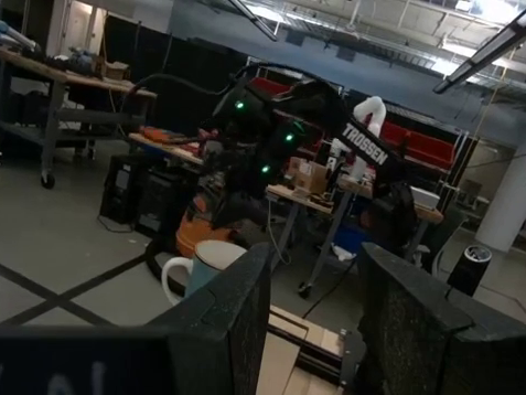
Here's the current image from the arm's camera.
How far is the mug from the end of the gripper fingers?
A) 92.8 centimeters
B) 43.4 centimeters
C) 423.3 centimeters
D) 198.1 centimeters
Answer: B) 43.4 centimeters
